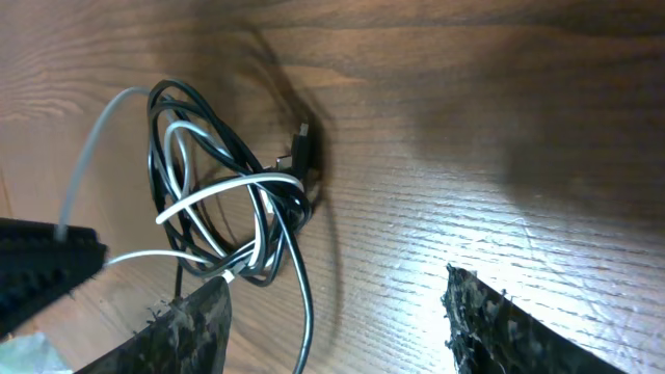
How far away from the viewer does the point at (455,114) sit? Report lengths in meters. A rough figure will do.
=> Close to 0.13 meters.
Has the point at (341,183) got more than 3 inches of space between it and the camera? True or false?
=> True.
